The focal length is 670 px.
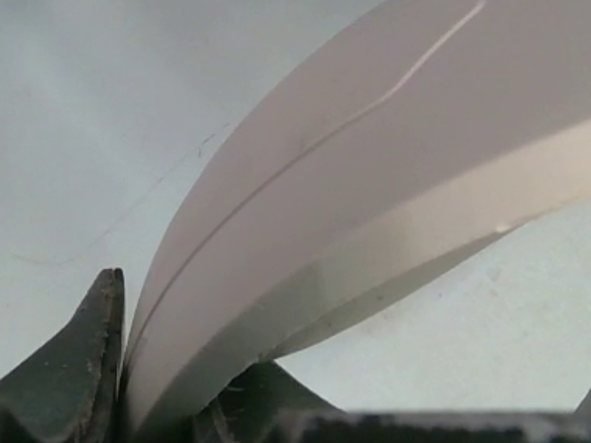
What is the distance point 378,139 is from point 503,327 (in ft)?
1.112

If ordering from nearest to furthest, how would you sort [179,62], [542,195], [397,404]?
[542,195], [397,404], [179,62]

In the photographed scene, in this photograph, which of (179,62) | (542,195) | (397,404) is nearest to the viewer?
(542,195)

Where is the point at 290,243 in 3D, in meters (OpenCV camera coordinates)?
(-0.001, 0.002, 0.069)

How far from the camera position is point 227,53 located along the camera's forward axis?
0.412 m

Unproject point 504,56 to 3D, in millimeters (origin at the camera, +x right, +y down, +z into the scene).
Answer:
(19, -15, 66)

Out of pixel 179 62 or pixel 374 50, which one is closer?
pixel 374 50

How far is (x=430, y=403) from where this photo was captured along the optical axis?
0.385 m

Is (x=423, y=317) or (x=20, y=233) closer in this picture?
(x=423, y=317)

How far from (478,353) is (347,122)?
0.335m

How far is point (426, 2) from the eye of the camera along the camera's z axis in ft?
0.257

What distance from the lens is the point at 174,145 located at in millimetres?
410

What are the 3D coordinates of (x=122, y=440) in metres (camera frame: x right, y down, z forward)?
(-0.022, 0.028, 0.083)

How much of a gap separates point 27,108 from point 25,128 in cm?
1.4

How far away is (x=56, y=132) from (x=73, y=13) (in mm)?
82

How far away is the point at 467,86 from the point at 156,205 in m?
0.358

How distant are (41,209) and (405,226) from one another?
39.2 centimetres

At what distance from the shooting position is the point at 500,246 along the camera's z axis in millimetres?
391

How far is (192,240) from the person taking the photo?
0.084 metres

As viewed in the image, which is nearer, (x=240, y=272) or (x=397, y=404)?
(x=240, y=272)

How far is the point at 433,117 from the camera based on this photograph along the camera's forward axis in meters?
0.065

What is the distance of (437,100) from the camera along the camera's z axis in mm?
66

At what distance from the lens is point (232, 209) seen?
0.079 meters
